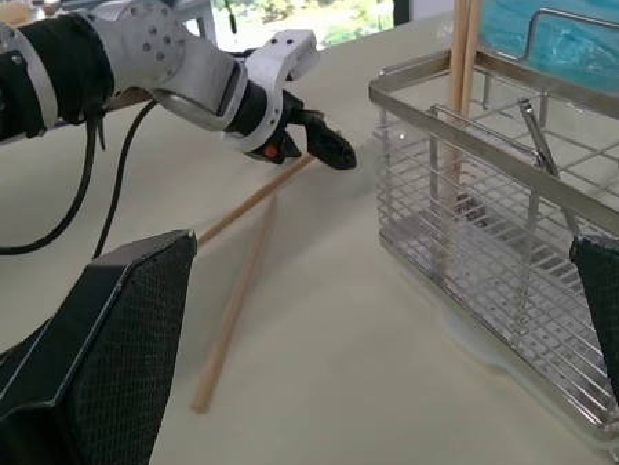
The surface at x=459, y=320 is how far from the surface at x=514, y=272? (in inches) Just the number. 2.9
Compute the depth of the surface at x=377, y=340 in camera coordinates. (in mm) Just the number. 345
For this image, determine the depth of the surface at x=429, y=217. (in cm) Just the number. 37.3
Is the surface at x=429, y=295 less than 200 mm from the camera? no
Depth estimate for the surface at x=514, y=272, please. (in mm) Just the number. 286
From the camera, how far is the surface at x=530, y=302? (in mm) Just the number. 287
